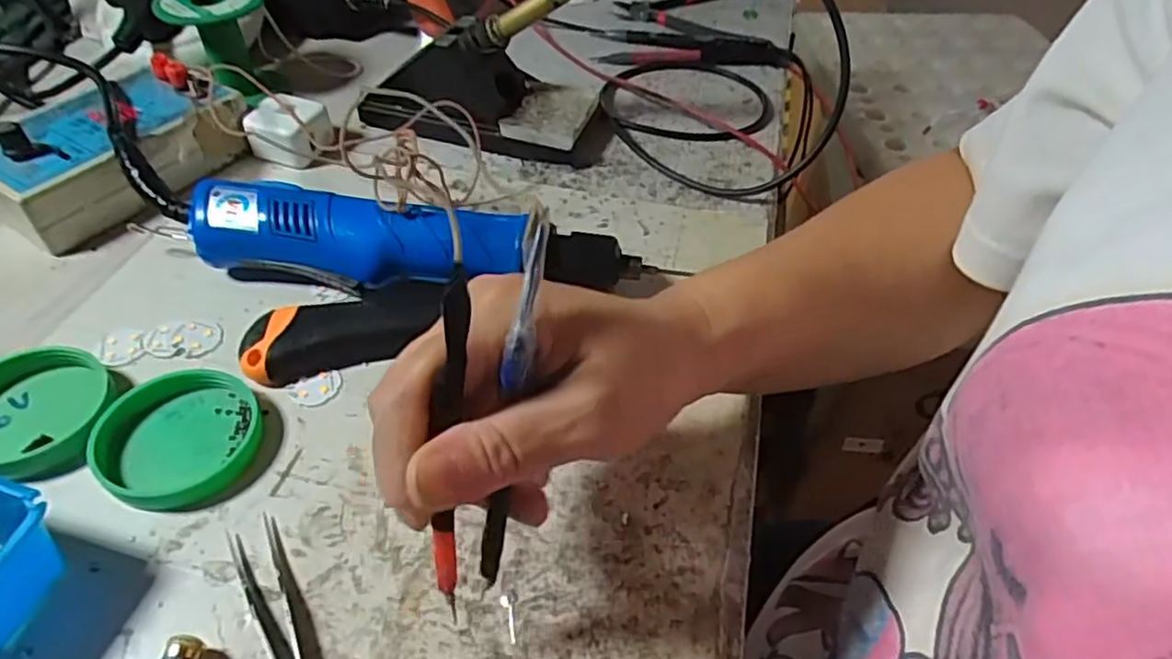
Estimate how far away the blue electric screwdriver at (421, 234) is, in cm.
37.0
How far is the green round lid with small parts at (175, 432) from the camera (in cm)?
30.1
